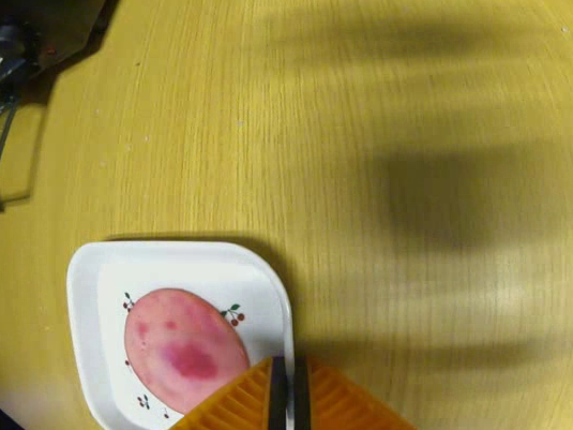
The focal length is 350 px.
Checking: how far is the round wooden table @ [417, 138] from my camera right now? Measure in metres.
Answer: About 0.144 m from the camera.
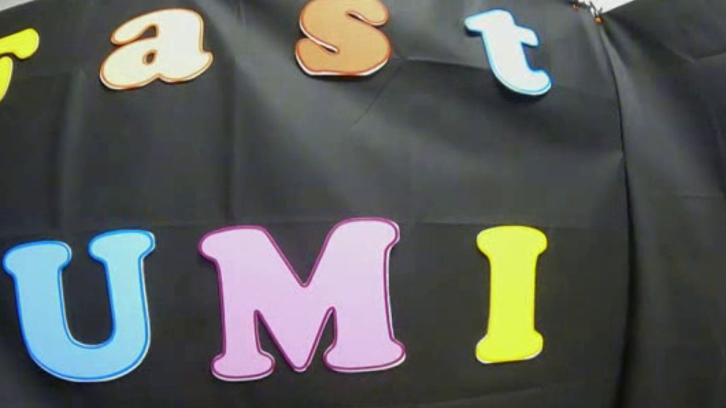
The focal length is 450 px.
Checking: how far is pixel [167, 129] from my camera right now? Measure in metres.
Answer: About 0.824 m from the camera.
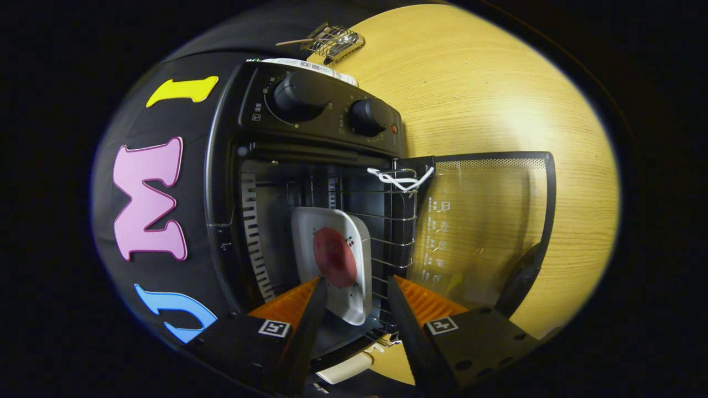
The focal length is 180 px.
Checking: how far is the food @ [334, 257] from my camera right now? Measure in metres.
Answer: About 0.190 m from the camera.
